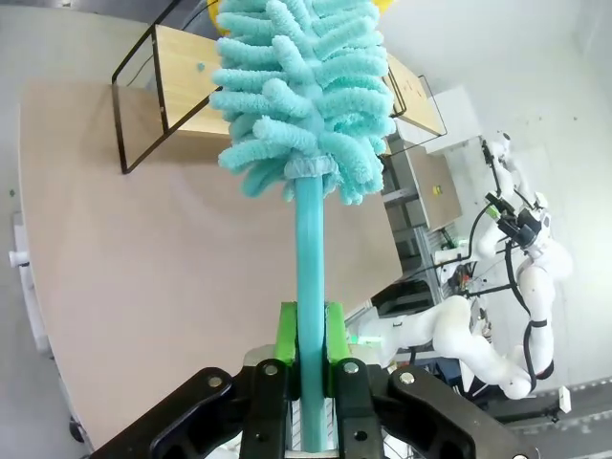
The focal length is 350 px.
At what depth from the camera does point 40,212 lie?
402mm

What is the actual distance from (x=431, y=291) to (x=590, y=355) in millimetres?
2702

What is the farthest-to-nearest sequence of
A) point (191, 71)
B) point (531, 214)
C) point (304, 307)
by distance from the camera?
point (531, 214) > point (191, 71) > point (304, 307)

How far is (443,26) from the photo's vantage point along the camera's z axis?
2.266 metres

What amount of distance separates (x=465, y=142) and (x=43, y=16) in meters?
2.714

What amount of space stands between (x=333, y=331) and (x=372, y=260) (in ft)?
3.454

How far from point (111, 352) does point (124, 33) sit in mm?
1502

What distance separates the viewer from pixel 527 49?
2621 mm

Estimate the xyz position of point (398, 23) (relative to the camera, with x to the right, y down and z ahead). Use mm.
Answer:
(685, -1580, 2202)

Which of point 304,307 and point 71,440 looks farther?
point 71,440

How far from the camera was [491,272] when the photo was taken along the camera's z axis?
3.090m

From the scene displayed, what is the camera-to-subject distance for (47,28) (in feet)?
3.114

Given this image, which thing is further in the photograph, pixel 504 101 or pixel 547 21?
pixel 504 101

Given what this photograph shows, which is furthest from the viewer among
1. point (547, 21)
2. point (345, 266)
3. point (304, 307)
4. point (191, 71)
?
point (547, 21)

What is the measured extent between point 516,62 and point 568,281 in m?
2.347

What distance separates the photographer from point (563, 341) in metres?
3.031

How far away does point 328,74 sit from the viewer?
0.352 feet

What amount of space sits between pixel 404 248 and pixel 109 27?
2.599 metres

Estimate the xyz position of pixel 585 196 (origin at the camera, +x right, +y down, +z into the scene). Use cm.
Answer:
(280.2, -38.4, 266.9)

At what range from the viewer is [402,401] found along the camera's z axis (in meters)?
0.092

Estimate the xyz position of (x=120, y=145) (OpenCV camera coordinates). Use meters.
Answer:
(-0.325, -0.156, 0.535)

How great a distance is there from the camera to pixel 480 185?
328.3cm

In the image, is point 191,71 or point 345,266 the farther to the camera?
point 345,266
